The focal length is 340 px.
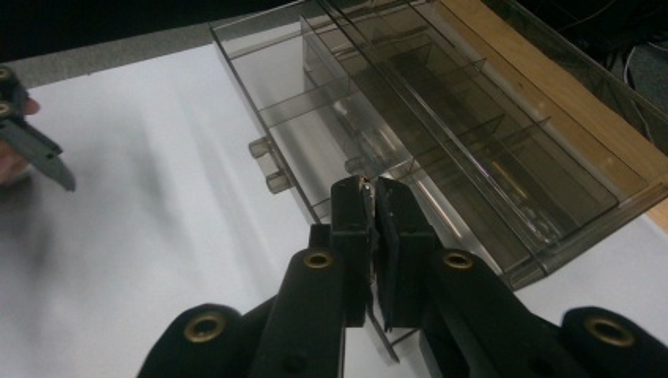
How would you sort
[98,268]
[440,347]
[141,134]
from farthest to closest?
1. [141,134]
2. [98,268]
3. [440,347]

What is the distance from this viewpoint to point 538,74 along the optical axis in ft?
0.802

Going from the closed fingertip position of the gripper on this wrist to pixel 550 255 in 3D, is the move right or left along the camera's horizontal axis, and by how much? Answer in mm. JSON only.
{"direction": "right", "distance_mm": 82}

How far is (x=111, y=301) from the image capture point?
22.4cm

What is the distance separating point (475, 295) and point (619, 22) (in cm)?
164.6

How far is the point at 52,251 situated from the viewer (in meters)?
0.239

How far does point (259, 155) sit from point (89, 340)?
161 millimetres

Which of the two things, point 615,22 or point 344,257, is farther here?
point 615,22

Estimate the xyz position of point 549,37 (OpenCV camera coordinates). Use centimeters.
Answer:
(14.4, -10.2, 22.7)

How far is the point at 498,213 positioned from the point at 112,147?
0.967 ft

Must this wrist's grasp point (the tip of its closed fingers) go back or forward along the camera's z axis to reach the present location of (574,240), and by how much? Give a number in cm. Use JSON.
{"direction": "forward", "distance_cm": 3.4}

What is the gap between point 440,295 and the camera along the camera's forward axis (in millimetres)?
65

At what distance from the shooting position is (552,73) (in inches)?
9.24

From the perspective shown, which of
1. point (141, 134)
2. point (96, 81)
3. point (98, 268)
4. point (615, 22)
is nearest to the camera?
point (98, 268)

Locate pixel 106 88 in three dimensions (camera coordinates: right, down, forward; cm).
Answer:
(-21.2, -9.3, 31.7)

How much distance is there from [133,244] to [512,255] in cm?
24.2

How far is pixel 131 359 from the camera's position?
0.208m

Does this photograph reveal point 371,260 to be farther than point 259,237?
No

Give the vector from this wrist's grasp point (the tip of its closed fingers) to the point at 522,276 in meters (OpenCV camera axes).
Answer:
(0.072, 0.031, 0.034)

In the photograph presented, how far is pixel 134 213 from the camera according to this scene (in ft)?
0.843

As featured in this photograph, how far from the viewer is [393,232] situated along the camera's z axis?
0.078 metres

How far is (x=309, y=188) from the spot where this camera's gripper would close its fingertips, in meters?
0.166

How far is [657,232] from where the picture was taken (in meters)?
0.271

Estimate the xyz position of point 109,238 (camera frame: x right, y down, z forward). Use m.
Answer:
(-0.162, 0.036, 0.246)

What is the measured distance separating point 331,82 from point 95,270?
205mm

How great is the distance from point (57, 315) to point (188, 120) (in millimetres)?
173
